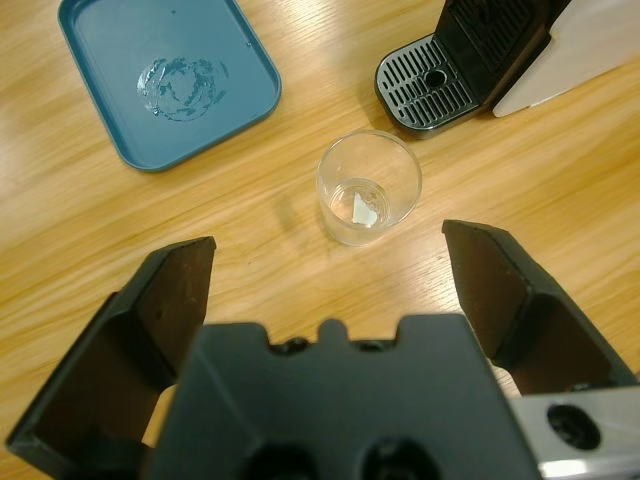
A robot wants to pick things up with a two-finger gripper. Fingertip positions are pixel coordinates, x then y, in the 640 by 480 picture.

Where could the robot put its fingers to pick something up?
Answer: [[311, 168], [422, 209]]

